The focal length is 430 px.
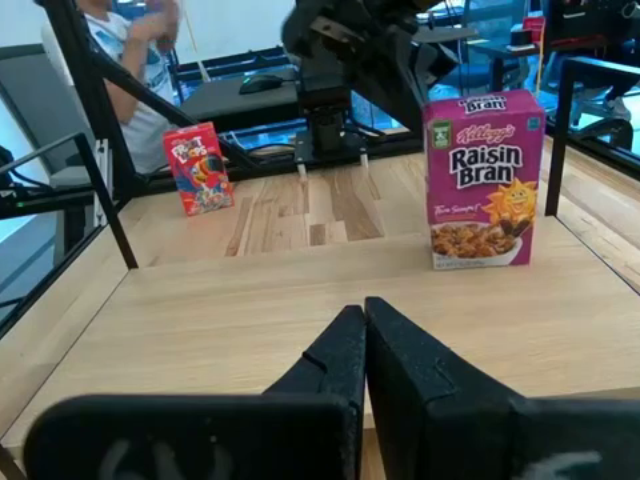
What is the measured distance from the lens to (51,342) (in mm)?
416

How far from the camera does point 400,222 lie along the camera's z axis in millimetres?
529

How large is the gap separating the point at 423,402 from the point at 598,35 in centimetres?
266.1

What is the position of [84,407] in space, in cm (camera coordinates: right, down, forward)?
(-2.0, 1.4, 3.6)

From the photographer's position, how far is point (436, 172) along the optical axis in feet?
0.990

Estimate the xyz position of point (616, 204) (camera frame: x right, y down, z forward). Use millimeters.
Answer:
(335, -40, 484)

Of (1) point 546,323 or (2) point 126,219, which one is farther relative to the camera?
(2) point 126,219

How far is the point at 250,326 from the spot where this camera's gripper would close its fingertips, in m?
0.222

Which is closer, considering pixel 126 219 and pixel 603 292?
pixel 603 292

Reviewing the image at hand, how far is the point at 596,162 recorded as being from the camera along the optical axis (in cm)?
59.7

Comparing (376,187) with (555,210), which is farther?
(376,187)

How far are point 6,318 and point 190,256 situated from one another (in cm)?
19.9

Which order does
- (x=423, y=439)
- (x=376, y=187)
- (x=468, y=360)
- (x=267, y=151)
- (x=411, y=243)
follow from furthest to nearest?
1. (x=267, y=151)
2. (x=376, y=187)
3. (x=411, y=243)
4. (x=468, y=360)
5. (x=423, y=439)

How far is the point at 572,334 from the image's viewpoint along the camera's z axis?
0.858 feet

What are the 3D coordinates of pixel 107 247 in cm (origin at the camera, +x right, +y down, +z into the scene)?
(-29.1, 1.0, 59.2)

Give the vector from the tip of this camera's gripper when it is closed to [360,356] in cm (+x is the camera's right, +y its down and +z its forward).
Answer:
(-0.4, 0.1, -3.6)

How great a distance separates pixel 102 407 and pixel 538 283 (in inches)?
12.80

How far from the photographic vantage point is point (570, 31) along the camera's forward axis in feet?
6.917

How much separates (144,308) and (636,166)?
594mm

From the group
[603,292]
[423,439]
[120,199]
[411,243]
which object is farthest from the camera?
[120,199]

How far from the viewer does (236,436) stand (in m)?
0.036

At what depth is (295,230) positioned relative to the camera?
1.806 feet

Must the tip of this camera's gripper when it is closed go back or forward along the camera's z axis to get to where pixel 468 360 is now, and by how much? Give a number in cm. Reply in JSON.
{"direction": "forward", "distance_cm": 14.7}

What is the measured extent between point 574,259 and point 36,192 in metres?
0.870

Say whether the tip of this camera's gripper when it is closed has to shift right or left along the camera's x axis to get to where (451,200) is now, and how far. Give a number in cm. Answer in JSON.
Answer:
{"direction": "right", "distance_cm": 8.3}

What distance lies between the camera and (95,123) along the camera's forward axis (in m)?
0.701

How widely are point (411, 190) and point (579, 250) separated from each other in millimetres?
291
